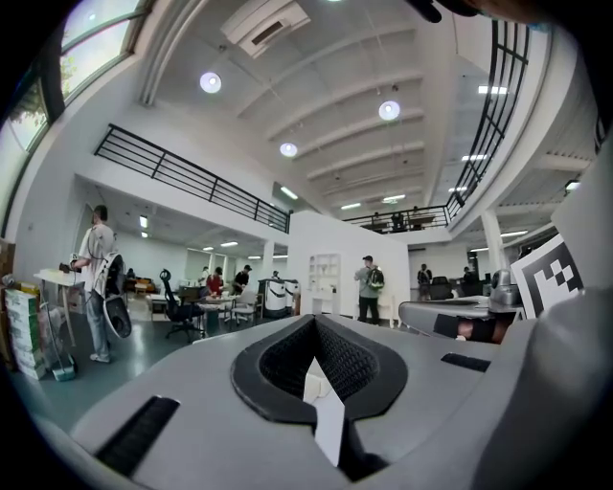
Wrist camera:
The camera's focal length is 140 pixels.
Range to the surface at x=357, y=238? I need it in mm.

3984

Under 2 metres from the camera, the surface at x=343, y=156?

No.

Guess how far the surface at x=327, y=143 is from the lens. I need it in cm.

460

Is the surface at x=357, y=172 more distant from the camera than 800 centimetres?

No.

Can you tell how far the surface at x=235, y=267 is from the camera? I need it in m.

7.62

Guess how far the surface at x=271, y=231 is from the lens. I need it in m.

4.58

